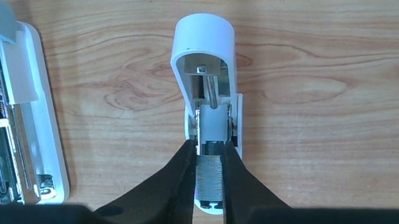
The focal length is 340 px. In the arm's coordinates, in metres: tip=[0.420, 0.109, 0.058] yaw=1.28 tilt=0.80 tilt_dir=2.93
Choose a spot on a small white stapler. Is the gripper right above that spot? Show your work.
Small white stapler: at (205, 37)
Going straight down, the gripper lands at: (214, 140)
Offset right in the picture ≈ 0.002 m
Offset up in the picture ≈ 0.045 m
Picture right, in the arm's axes = (cos(yaw), sin(yaw)) = (cos(1.28), sin(1.28)) = (0.287, 0.958)
Picture up, in the arm's axes = (-sin(yaw), cos(yaw)) = (-0.958, 0.287)
Move = offset right * picture right + offset up * picture up = 0.002 * (0.287, 0.958) + 0.045 * (-0.958, 0.287) = (-0.043, 0.015) m
Target = tip + move = (0.420, 0.109) + (-0.043, 0.015) = (0.377, 0.124) m
Distance to move = sqrt((-0.043)^2 + 0.015^2) = 0.046 m
Lined up (within 0.02 m)? 0.046 >= 0.02, so no
